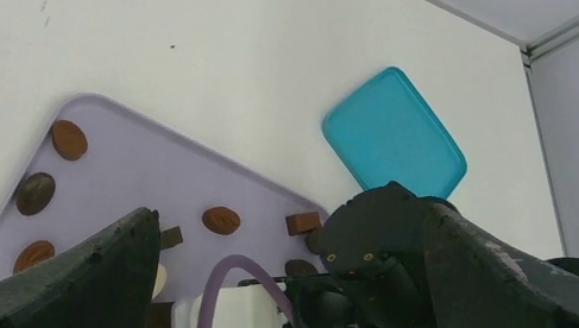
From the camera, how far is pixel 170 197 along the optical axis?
482 mm

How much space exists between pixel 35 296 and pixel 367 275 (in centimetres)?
17.5

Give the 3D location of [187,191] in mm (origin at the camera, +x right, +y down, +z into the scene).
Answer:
(-98, 27, 493)

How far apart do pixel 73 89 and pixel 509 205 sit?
2.016 feet

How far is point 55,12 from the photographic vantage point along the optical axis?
484mm

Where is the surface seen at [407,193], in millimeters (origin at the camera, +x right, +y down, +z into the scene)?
(58, 14, 251)

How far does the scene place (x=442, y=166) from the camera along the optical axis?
0.703 meters

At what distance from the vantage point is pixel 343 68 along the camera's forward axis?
666 mm

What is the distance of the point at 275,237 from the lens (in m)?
0.528

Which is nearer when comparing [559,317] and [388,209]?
[559,317]

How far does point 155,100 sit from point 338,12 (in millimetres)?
313

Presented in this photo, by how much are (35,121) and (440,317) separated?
41.1cm

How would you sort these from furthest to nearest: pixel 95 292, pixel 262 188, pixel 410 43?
pixel 410 43 > pixel 262 188 > pixel 95 292

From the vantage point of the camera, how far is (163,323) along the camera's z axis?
426 millimetres

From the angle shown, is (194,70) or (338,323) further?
(194,70)

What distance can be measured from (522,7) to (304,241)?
2.070ft

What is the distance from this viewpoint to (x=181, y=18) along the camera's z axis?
0.559m

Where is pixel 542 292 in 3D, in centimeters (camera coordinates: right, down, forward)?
(4.1, 2.1, 8.3)

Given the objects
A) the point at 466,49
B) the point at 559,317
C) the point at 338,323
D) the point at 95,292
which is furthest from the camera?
the point at 466,49

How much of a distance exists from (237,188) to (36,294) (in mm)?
438

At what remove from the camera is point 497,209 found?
29.25 inches

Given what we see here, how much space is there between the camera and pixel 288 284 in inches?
12.83

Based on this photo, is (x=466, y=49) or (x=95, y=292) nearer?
(x=95, y=292)
